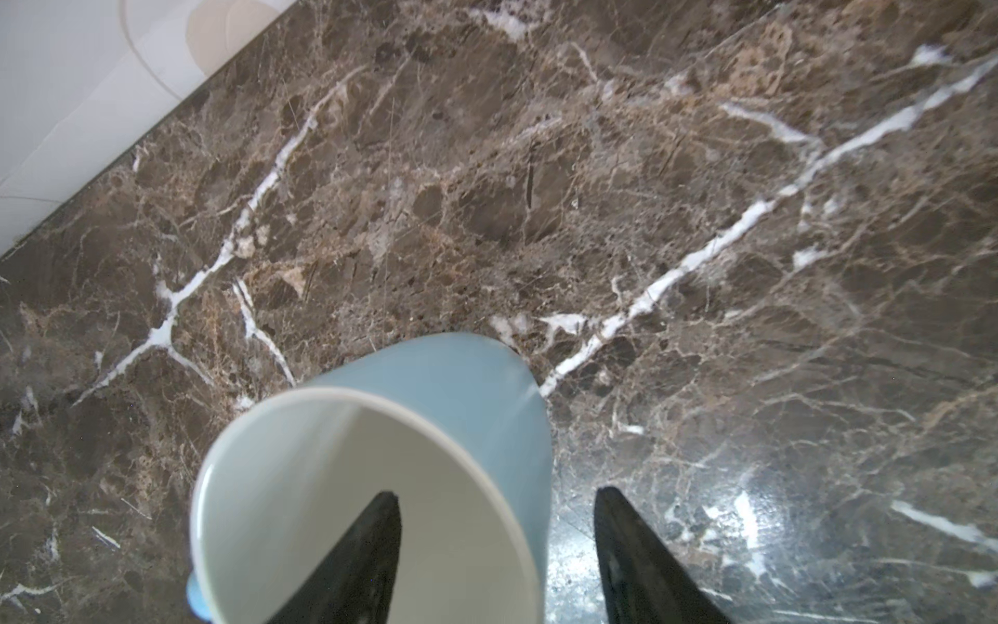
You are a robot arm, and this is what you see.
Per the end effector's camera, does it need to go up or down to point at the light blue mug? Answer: up
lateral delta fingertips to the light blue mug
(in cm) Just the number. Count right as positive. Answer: -1.3
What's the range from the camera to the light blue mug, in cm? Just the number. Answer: 6.5
